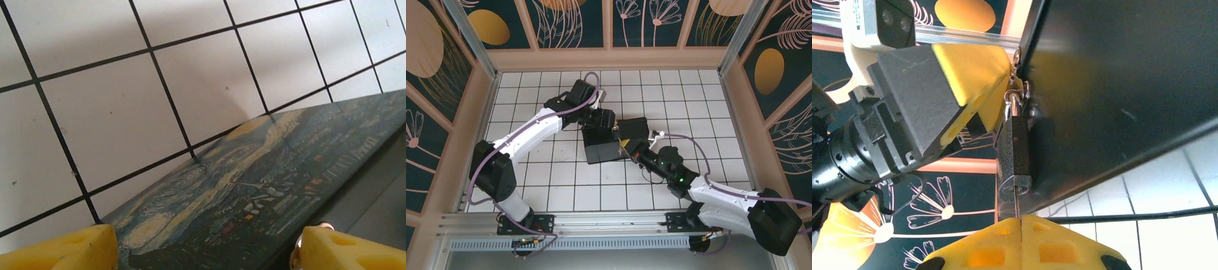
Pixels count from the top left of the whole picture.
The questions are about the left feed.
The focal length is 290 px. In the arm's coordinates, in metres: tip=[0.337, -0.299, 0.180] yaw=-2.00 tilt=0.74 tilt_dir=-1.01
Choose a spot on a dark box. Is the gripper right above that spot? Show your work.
Dark box: pixel (404, 199)
Going straight down, the gripper lands at: (117, 199)
Gap right in the picture ~ 0.117 m
Gap up in the picture ~ 0.008 m
Picture right, in the arm's axes = (cos(yaw), sin(yaw)) = (cos(-2.00), sin(-2.00)) = (-0.416, -0.909)
Picture up, in the arm's axes = (-sin(yaw), cos(yaw)) = (0.909, -0.416)
Move = gap right * picture right + gap up * picture up = 0.117 * (-0.416, -0.909) + 0.008 * (0.909, -0.416) = (-0.041, -0.110) m
Goal = tip + move = (0.337, -0.299) + (-0.041, -0.110) = (0.296, -0.409) m
Length of the move = sqrt((-0.041)**2 + (-0.110)**2) = 0.117 m
Lined up (within 0.02 m)? 0.117 >= 0.02, so no
